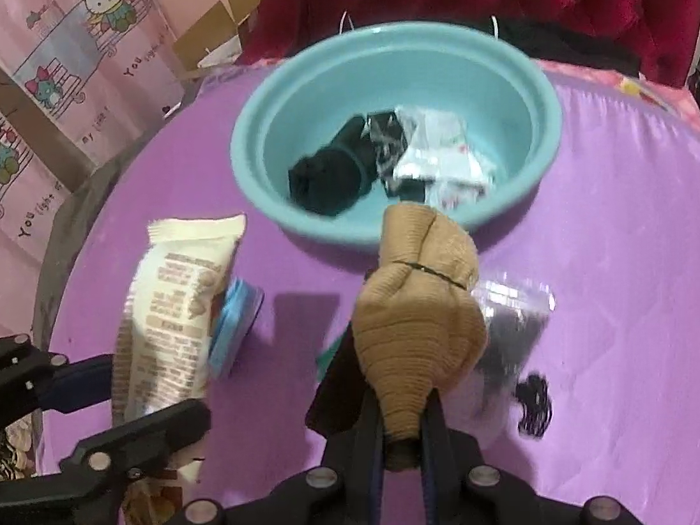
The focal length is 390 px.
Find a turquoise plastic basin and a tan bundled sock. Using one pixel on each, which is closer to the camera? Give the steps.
Turquoise plastic basin: pixel (465, 71), depth ~ 34.5 cm
Tan bundled sock: pixel (416, 322), depth ~ 11.9 cm
Comparison: 11.9 < 34.5
Answer: tan bundled sock
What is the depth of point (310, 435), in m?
0.284
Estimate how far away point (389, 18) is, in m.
0.876
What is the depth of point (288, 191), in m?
0.328
